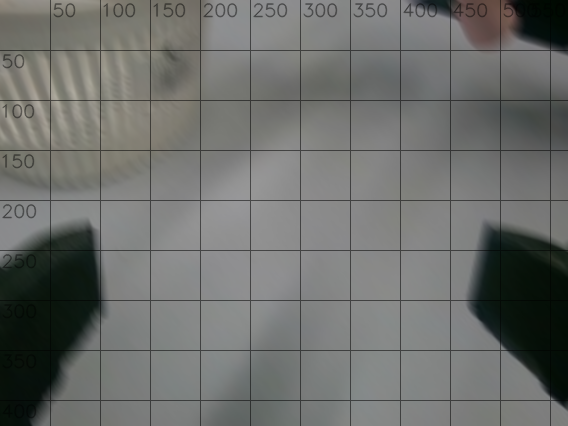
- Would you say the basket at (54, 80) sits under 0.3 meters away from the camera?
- Yep
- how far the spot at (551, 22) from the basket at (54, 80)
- 0.556 meters
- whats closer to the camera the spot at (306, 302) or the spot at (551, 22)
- The spot at (306, 302)
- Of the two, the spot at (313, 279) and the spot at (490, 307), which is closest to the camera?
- The spot at (490, 307)
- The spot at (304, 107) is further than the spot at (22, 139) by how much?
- 0.126 meters
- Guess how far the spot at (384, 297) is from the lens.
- 0.208 meters
